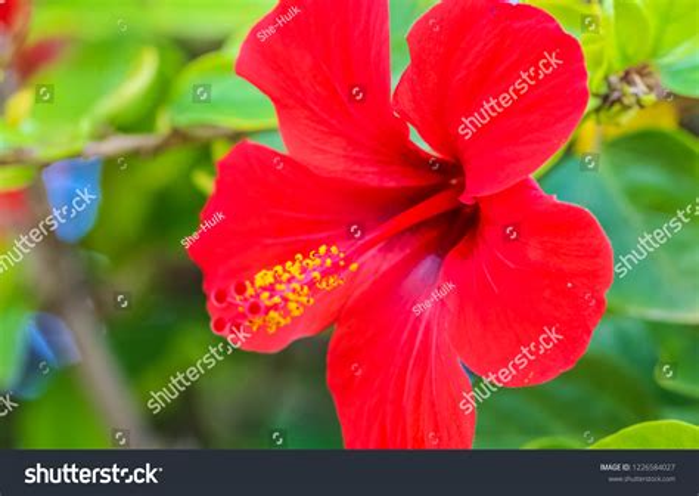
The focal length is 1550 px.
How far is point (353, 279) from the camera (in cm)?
37.9
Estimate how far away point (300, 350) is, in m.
0.503
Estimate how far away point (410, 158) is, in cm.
38.1
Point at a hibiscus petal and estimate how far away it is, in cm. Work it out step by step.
Location: (277, 233)
Edge pixels: (210, 295), (354, 183)
Apparent size = sqrt((354 - 210)**2 + (295 - 183)**2) = 182 px
True size ~ 4.5 cm
Depth = focal length * true size / apparent size = 1550 * 4.5 / 182 = 38.3 cm
